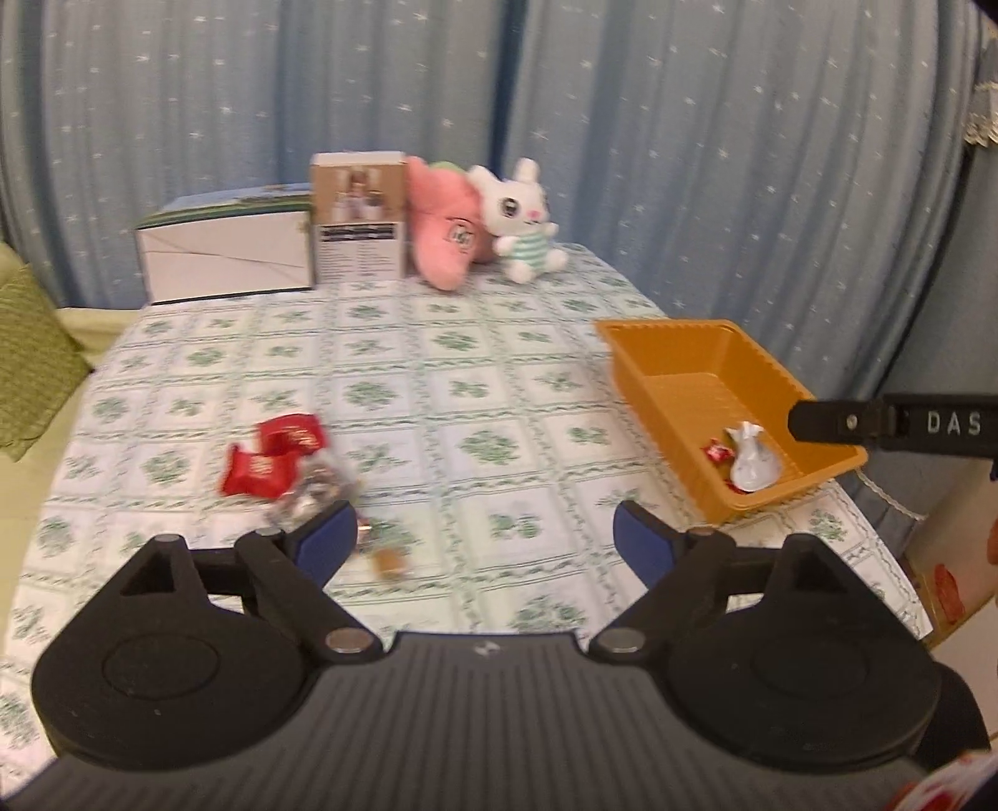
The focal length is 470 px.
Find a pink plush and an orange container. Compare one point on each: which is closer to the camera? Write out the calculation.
Pink plush: pixel (445, 204), depth ~ 65.8 cm
Orange container: pixel (691, 381), depth ~ 54.1 cm
Depths: 54.1 < 65.8
Answer: orange container
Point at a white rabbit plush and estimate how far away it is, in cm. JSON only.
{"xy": [514, 206], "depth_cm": 64.4}
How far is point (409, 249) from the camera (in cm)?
69.2
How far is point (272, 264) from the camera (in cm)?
59.9
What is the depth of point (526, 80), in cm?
70.2
